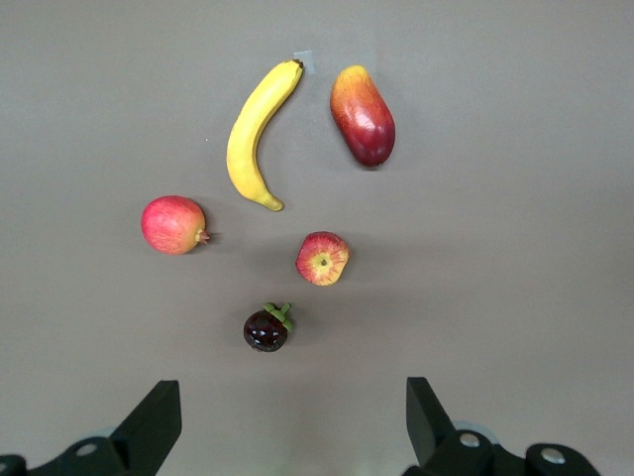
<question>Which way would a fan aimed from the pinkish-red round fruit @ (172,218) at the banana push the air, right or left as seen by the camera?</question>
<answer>right</answer>
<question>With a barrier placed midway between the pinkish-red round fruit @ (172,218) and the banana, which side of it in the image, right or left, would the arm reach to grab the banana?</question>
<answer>right</answer>
